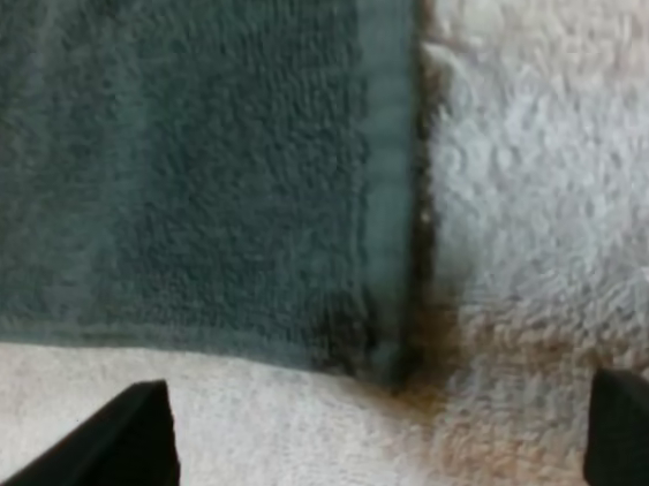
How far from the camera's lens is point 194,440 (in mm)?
189

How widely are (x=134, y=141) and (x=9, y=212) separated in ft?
0.202

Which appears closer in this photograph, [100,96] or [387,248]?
[387,248]

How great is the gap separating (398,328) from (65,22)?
0.122 metres

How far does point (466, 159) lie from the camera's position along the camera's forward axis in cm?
13.5

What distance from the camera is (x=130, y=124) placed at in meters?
0.183

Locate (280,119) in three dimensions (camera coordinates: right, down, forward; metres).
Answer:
(-0.010, -0.027, 0.157)

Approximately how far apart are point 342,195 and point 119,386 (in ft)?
0.317

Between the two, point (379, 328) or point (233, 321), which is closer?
point (379, 328)

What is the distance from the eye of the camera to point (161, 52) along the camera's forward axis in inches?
6.83

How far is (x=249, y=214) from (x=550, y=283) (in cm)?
7.1

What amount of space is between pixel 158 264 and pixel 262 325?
3.5 cm

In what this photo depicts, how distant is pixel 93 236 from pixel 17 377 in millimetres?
66

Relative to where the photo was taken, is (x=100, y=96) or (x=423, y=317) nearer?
(x=423, y=317)

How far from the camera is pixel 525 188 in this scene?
129mm

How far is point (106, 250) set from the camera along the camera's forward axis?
19.5cm

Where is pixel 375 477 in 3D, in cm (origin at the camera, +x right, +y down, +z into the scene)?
(1.1, 5.3, 15.8)

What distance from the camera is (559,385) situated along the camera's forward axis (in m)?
0.130

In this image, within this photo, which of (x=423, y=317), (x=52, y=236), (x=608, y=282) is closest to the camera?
(x=608, y=282)

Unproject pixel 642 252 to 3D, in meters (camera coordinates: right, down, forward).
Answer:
(0.054, 0.002, 0.119)

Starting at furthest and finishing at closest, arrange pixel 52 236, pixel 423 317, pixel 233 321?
pixel 52 236 → pixel 233 321 → pixel 423 317

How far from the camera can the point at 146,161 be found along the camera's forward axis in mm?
182

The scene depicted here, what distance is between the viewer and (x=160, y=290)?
0.608 feet
